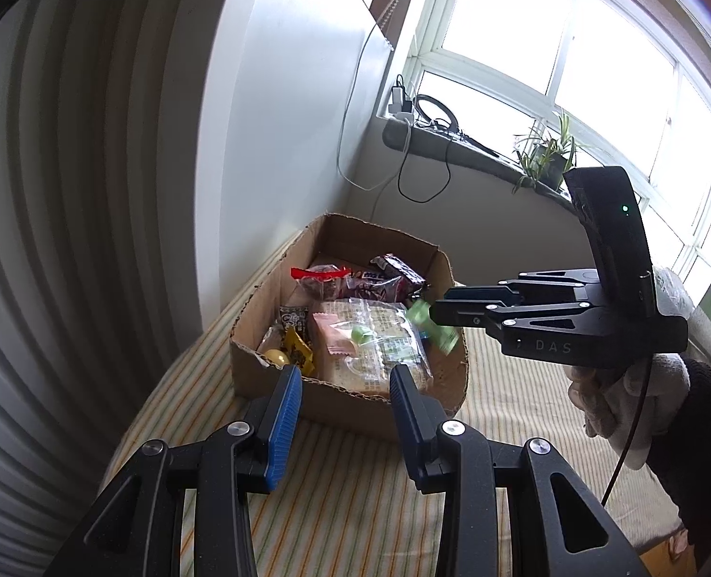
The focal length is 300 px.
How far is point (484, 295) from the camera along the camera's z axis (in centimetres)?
20.8

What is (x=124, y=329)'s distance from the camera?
271 mm

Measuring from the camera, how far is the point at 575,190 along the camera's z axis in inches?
5.57

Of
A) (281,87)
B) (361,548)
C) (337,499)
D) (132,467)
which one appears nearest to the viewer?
(132,467)

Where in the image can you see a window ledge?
[471, 155]

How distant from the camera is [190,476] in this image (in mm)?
59

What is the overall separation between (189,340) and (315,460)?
16.9cm

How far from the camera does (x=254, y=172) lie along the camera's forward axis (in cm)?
25.6

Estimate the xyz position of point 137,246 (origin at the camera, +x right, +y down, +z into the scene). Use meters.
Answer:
(-0.193, -0.039, 0.208)

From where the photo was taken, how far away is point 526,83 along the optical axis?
3.440 ft

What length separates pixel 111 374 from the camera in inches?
10.31

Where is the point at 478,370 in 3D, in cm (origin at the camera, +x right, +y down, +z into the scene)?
(14.0, 9.2, 30.4)

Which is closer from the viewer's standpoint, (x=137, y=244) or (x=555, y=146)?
(x=137, y=244)

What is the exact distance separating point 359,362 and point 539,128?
1614 millimetres

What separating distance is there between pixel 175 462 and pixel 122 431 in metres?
0.397

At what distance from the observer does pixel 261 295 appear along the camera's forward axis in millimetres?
226

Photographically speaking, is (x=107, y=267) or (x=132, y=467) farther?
(x=107, y=267)

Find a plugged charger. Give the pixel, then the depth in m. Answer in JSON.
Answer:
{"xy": [399, 105], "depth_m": 0.752}

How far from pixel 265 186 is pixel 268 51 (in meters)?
0.146
